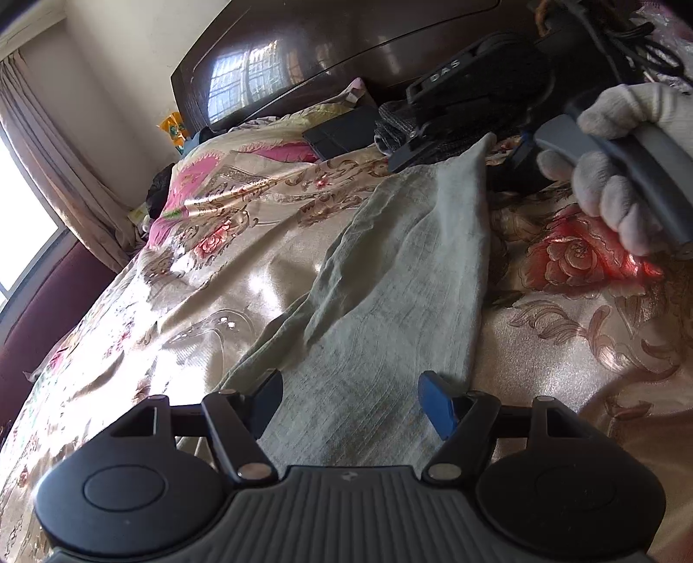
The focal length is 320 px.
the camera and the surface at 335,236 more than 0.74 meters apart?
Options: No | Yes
No
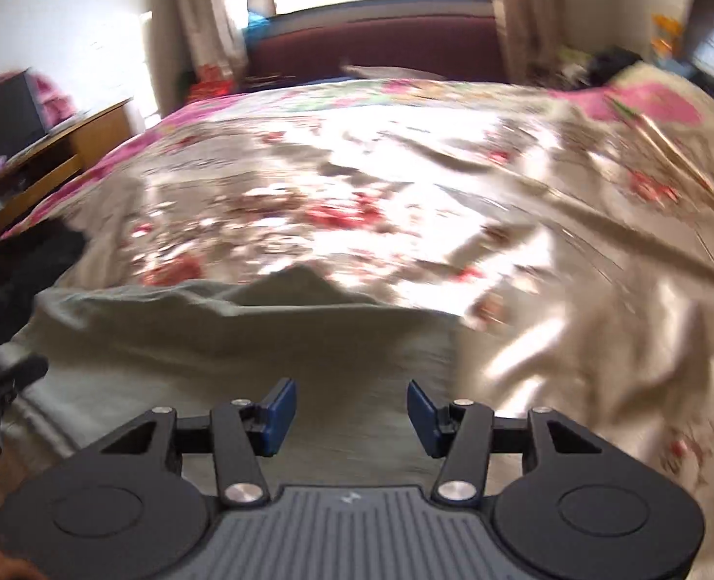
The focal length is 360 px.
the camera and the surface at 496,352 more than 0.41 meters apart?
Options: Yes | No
No
